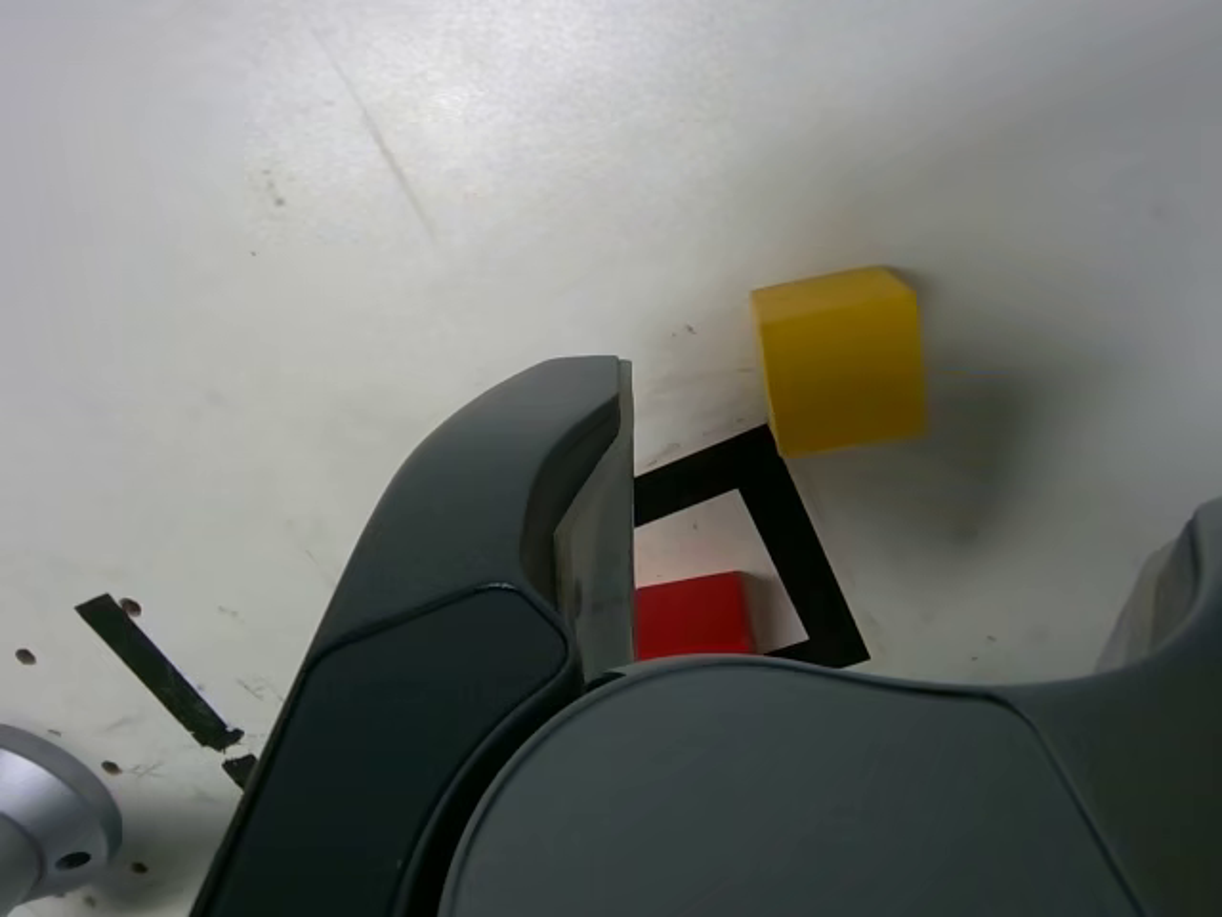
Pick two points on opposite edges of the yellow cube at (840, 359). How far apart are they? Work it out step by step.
Real size: about 4.0 cm
Edge pixels: (765, 372), (920, 347)
Size in pixels = sqrt((920 - 765)^2 + (372 - 347)^2) = 157 px
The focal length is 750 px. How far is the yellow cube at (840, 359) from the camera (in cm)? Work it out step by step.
Depth = focal length * real size / size in pixels = 750 * 4.0 / 157 = 19.1 cm
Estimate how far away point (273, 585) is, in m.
0.302
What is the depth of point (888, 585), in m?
0.273
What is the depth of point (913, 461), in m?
0.252
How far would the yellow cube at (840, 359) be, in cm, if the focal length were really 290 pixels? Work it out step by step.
Depth = focal length * real size / size in pixels = 290 * 4.0 / 157 = 7.4 cm
